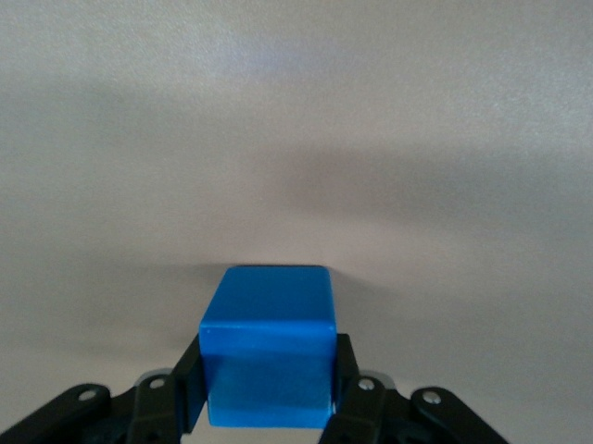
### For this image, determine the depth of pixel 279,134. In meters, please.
0.159m

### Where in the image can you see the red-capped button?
Not in view

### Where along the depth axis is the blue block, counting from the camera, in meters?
0.133m

